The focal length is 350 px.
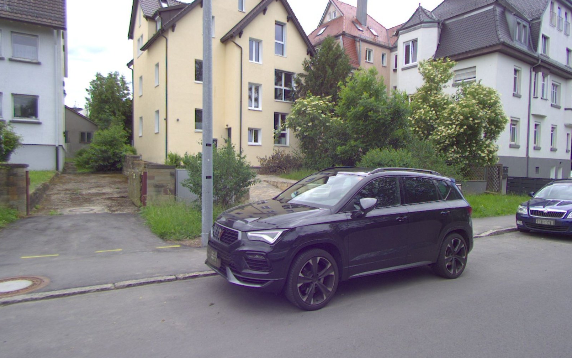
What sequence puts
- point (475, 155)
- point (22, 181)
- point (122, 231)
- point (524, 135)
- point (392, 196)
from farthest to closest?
point (524, 135), point (475, 155), point (22, 181), point (122, 231), point (392, 196)

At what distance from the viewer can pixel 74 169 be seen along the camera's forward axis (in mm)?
17692

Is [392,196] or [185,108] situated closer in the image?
[392,196]

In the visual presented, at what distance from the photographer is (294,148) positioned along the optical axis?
82.8 feet

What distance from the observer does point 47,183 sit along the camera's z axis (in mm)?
12915

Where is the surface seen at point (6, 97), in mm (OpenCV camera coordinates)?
(-13242, -3722, 16222)

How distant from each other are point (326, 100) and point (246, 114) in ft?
17.1

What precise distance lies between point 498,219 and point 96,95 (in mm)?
31867

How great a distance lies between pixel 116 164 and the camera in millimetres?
19433

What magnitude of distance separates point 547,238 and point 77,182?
14596mm

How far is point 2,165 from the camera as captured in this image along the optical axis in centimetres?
870

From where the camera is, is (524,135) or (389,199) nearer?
(389,199)

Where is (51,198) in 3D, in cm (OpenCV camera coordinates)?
(-744, 58, 1091)

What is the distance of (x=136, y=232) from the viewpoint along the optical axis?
7160 mm

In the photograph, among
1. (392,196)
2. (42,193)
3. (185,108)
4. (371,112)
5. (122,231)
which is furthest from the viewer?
(185,108)

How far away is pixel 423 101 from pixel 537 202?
37.8 feet

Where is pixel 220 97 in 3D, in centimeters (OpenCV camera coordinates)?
(-437, -519, 2313)

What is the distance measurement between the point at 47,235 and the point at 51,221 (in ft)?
4.48

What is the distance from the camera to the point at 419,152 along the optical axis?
14.5 m

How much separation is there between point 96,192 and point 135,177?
220 cm

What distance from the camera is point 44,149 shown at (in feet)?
56.3

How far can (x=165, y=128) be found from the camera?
21.3 m

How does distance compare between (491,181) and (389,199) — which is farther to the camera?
(491,181)
